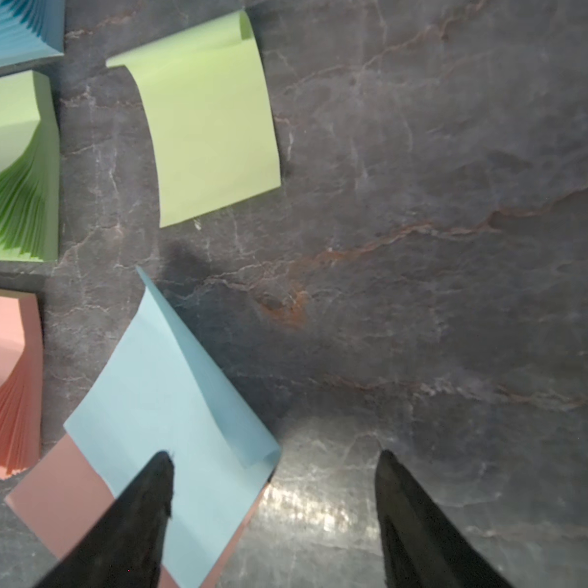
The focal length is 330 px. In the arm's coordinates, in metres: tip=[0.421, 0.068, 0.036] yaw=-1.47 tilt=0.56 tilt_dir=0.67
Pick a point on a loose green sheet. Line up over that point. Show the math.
Loose green sheet: at (209, 121)
Where the gripper would land: (294, 436)
Offset right in the image ≈ -0.032 m
Offset up in the image ≈ 0.109 m
Image right, in the arm's axes = (cos(yaw), sin(yaw)) = (cos(-1.47), sin(-1.47)) = (0.101, -0.995)
Image up, in the arm's axes = (-sin(yaw), cos(yaw)) = (0.995, 0.101)
Move = offset right × image right + offset up × image up = -0.032 × (0.101, -0.995) + 0.109 × (0.995, 0.101) = (0.105, 0.043) m
Goal = tip + move = (0.421, 0.068) + (0.105, 0.043) = (0.526, 0.111) m
Distance to move = √(0.105² + 0.043²) = 0.113 m
Already lined up (within 0.02 m)? 0.113 ≥ 0.02, so no
